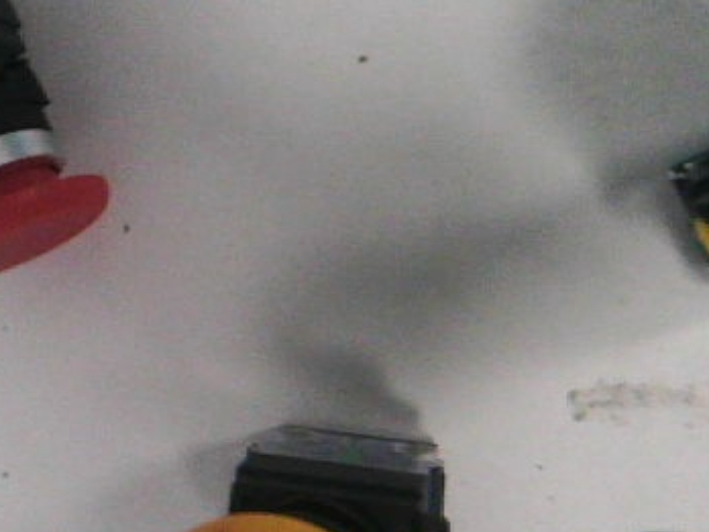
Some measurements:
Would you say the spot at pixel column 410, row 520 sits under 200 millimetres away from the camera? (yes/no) Yes.
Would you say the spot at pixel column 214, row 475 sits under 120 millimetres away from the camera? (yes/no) No.
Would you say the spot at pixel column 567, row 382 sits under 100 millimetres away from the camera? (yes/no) No.
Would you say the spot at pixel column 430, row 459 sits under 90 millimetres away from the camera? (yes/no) No.
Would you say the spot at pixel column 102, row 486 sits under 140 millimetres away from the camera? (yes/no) No.
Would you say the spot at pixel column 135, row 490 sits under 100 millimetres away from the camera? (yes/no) No.
